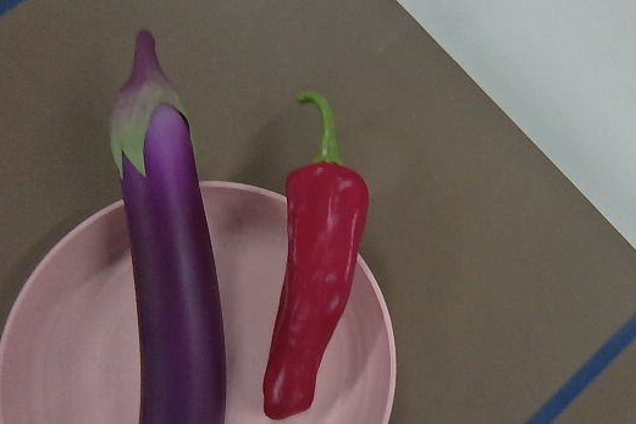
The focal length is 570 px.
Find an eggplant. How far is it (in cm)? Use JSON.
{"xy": [175, 276], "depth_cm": 26.9}
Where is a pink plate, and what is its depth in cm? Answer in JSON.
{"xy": [66, 373], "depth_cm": 30.4}
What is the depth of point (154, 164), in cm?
26.5
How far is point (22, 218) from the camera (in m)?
0.326
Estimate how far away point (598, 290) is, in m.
0.341
